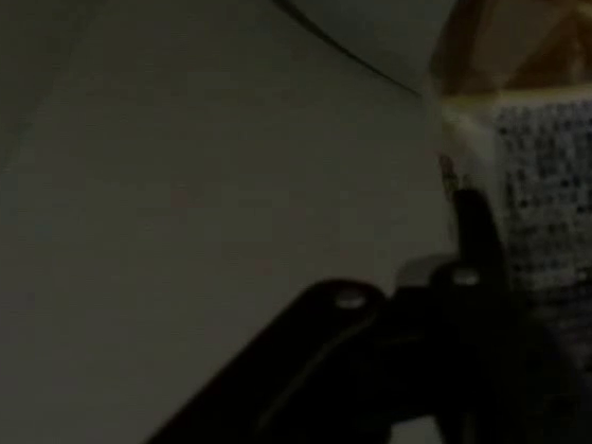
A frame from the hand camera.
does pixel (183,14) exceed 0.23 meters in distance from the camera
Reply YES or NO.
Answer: YES.
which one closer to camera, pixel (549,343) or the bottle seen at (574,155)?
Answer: pixel (549,343)
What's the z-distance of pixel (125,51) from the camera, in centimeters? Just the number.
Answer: 41.2
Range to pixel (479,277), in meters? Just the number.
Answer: 0.125
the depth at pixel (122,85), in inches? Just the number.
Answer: 16.3
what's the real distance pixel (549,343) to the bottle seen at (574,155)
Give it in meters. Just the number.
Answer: 0.044
